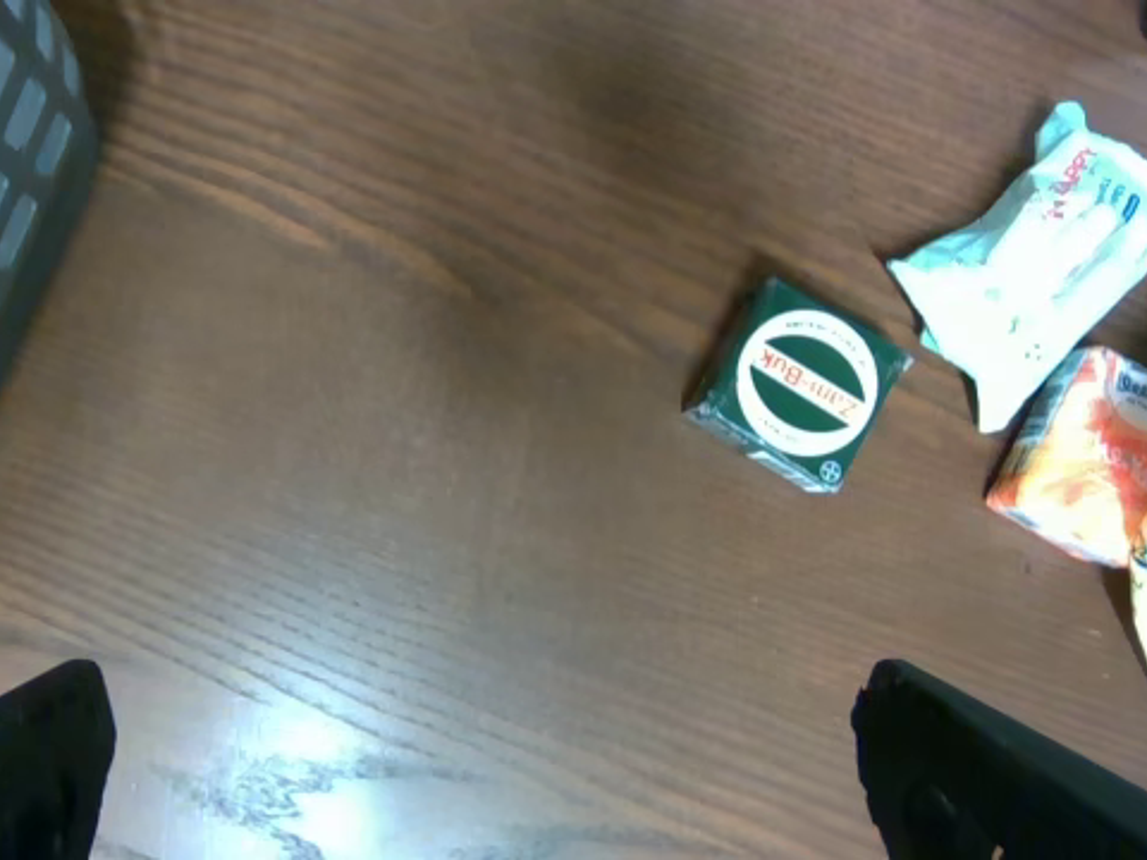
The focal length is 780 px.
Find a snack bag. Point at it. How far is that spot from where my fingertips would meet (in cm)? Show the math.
Where the fingertips would meet: at (468, 706), depth: about 9.5 cm
Snack bag: at (1109, 431), depth: about 29.8 cm
Ahead = object depth - fingertip depth = 29.8 - 9.5 = 20.3 cm
Right of the fingertips: about 24.7 cm
Down from the fingertips: about -3.4 cm
Total distance = sqrt(ahead^2 + right^2 + down^2) = sqrt(20.3^2 + 24.7^2 + (-3.4)^2) = 32.2 cm
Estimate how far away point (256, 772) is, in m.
0.301
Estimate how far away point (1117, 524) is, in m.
0.297
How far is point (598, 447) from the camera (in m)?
0.317
